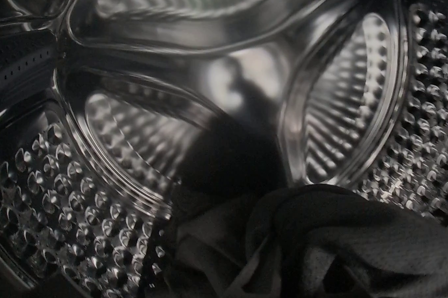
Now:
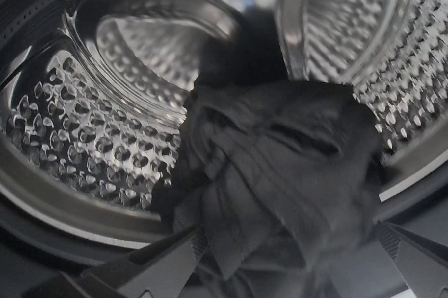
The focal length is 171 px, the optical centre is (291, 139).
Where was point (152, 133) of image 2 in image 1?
[137, 224]
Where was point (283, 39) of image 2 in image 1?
[280, 143]
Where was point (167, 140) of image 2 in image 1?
[150, 231]
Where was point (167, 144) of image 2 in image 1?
[150, 235]
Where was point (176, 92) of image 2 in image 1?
[164, 179]
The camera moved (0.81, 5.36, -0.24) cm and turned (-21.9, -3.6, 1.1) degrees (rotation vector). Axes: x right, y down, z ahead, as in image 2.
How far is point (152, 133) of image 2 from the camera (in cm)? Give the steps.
Match in image 1: (137, 224)
Lens distortion: too large to triangulate
Depth by eye ≈ 21.9 cm
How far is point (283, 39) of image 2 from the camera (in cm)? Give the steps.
Match in image 1: (280, 143)
Lens distortion: too large to triangulate
Depth by eye ≈ 19.5 cm
